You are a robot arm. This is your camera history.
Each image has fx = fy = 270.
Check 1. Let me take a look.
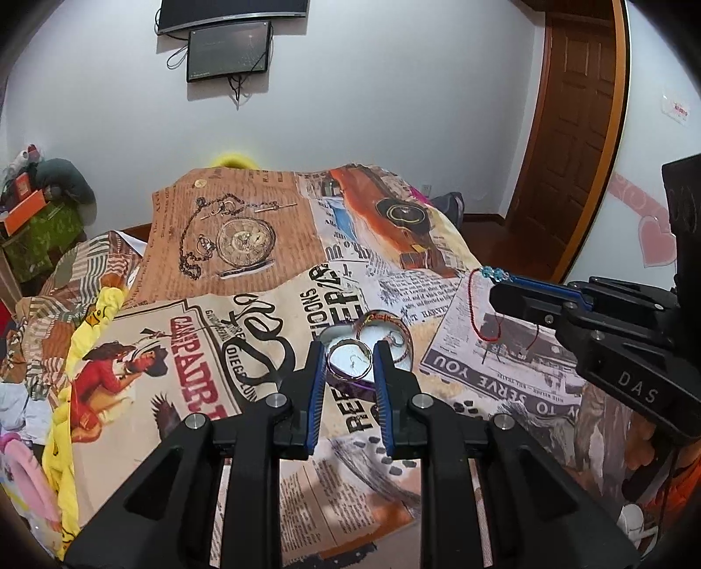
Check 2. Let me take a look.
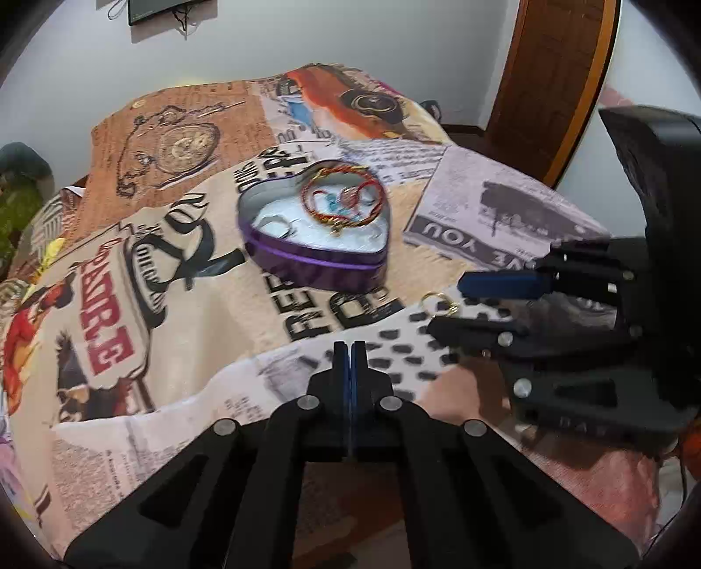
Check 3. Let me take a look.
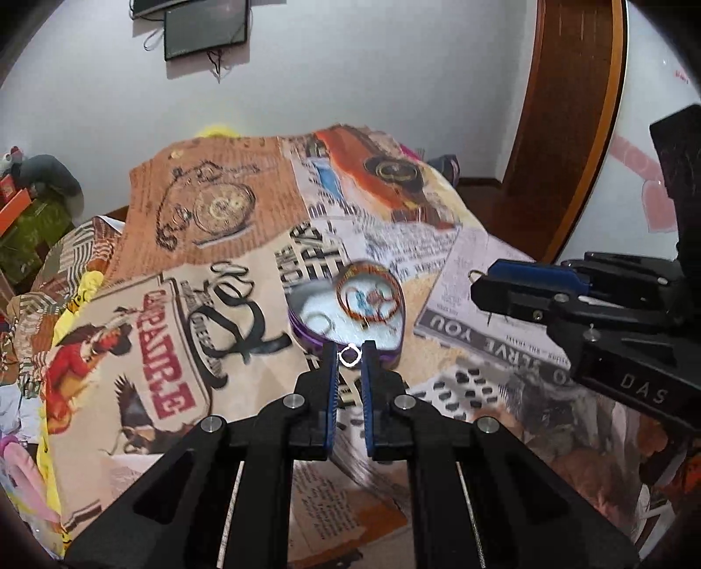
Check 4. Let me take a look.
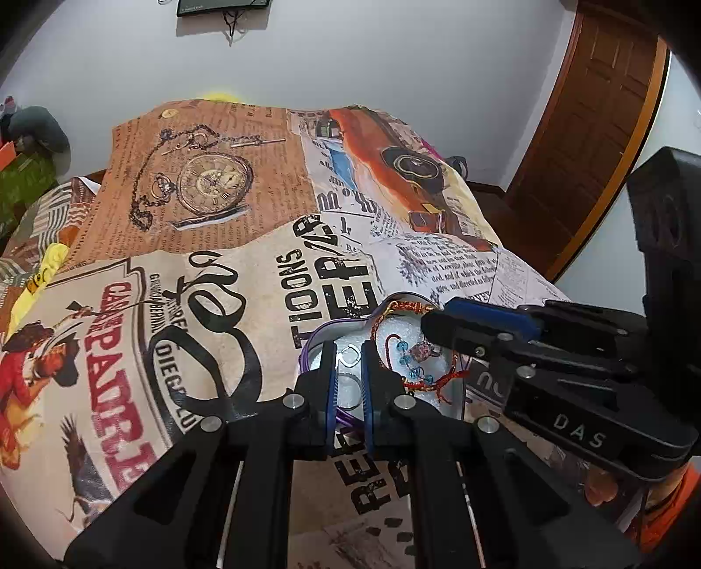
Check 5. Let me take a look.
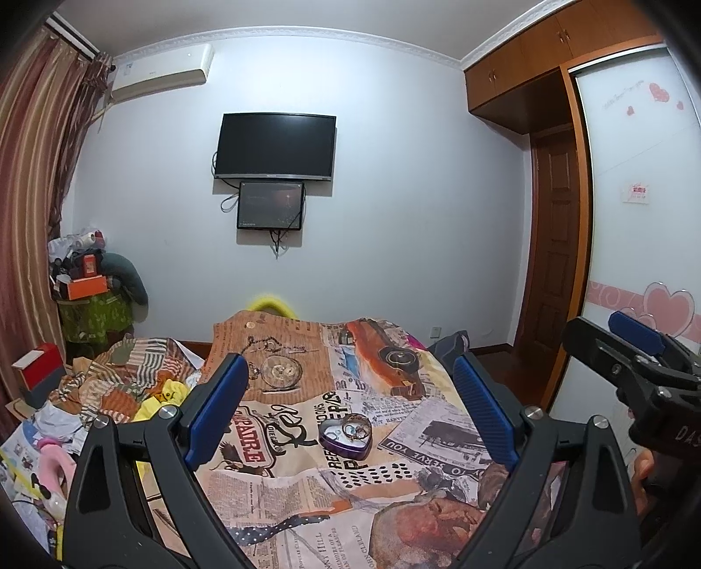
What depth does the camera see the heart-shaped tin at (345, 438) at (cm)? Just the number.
42.9
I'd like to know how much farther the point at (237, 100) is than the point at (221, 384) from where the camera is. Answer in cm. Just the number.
126.1
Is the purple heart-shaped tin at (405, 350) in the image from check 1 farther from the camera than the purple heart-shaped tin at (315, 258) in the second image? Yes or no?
yes
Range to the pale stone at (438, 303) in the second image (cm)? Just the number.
15.5
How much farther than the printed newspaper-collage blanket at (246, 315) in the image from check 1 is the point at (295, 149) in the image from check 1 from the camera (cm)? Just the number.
94.3
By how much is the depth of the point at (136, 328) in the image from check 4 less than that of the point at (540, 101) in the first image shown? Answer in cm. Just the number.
112.6
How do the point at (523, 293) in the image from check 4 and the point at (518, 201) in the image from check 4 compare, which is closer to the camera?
point at (523, 293) in the image from check 4
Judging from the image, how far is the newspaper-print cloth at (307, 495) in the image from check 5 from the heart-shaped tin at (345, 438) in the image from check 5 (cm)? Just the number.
14.7
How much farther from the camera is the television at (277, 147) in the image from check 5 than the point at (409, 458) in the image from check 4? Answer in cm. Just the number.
135.1
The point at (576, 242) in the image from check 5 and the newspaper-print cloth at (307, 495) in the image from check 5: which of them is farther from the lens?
point at (576, 242) in the image from check 5
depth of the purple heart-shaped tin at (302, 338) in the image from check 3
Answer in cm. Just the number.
20.9
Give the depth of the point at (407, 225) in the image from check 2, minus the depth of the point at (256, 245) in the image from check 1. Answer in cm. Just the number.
-32.8
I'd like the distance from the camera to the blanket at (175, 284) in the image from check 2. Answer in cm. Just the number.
14.7
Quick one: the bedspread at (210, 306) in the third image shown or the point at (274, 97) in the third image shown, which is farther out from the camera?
point at (274, 97) in the third image shown
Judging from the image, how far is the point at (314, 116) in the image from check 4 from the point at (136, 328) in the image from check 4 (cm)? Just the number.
65.8
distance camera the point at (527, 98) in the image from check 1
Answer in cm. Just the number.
136.9
